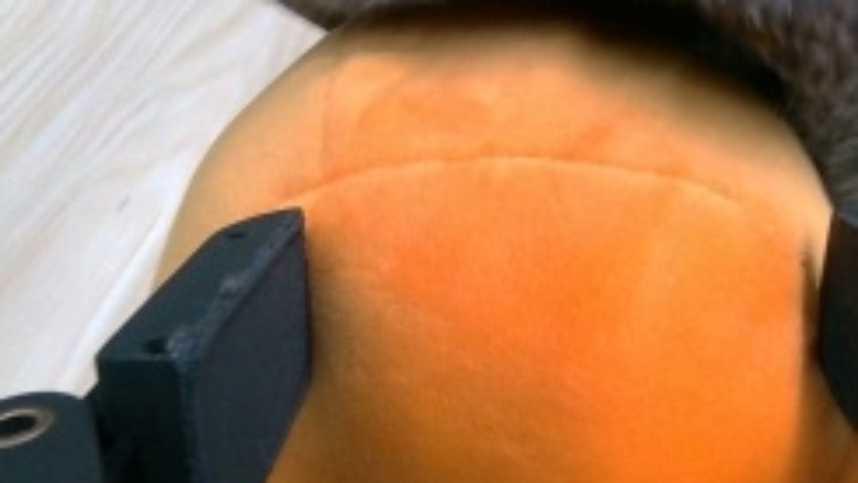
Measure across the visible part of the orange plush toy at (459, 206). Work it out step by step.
Real span ≈ 8.6 cm
Endpoints: (183, 206), (831, 206)
Apparent span = 831 − 183 = 648 px
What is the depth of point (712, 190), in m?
0.088
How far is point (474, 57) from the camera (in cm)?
9.1
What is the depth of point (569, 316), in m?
0.086
